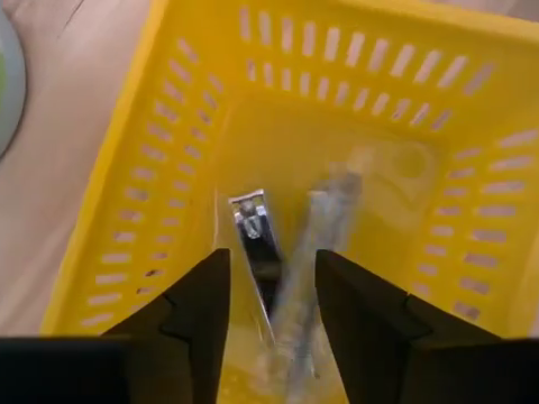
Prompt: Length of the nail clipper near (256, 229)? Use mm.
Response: 39 mm

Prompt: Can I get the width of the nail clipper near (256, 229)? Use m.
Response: 0.012 m

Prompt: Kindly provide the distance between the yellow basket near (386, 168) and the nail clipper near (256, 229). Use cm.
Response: 5.5 cm

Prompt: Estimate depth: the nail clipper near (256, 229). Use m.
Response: 0.134 m

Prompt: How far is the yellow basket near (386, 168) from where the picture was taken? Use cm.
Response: 13.9 cm

